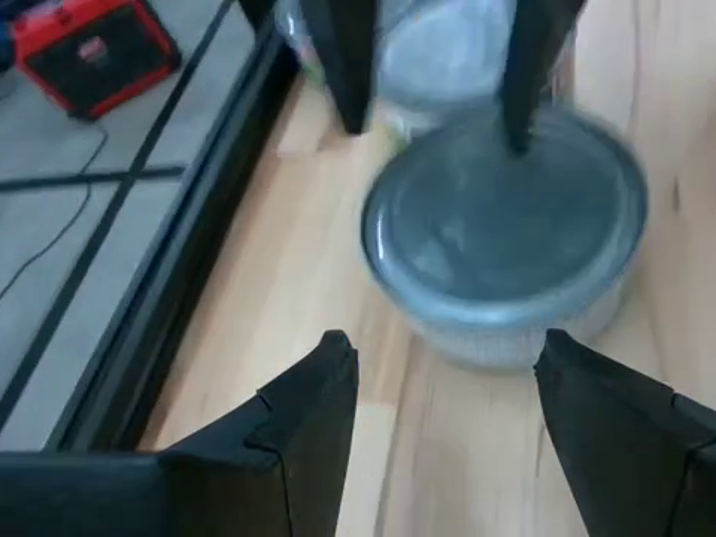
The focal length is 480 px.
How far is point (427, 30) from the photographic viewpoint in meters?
0.205

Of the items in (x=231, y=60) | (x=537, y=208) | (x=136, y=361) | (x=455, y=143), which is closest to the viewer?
(x=537, y=208)

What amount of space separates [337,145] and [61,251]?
183.0cm

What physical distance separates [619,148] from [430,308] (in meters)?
0.076

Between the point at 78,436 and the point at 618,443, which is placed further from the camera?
the point at 78,436

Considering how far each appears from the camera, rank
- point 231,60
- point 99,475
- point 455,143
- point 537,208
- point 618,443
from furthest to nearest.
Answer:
point 231,60 → point 455,143 → point 537,208 → point 618,443 → point 99,475

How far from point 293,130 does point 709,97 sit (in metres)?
0.188

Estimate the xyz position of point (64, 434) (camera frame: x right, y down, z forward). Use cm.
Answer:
(-10.0, 5.7, 17.3)

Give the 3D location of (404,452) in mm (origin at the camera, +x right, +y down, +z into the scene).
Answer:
(15, 57, 149)

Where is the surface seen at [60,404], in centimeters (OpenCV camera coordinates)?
(-81.3, 37.5, 139.0)

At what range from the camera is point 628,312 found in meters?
0.146

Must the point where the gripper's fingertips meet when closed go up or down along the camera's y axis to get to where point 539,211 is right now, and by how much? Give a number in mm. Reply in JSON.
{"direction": "up", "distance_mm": 38}

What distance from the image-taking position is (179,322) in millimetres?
203

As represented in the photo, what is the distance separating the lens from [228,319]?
201 millimetres

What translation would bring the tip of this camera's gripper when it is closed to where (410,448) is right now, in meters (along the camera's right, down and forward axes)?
(-0.003, 0.036, 0.041)

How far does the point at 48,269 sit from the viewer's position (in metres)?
1.735

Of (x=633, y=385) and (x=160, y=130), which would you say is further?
(x=160, y=130)

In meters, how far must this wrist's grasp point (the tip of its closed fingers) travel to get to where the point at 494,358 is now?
0.042

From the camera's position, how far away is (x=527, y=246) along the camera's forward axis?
0.138m

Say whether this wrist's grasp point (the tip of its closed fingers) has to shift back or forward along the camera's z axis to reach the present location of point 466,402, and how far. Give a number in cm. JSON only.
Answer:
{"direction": "forward", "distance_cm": 4.2}

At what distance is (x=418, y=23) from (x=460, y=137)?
7.5 cm

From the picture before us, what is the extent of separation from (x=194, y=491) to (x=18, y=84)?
10.624 feet

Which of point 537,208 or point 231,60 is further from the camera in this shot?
point 231,60

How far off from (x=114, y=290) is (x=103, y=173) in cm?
60.9

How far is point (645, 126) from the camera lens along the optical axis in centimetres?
18.0

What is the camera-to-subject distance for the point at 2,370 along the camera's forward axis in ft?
5.064

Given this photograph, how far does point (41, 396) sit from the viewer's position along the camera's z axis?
143.1 centimetres
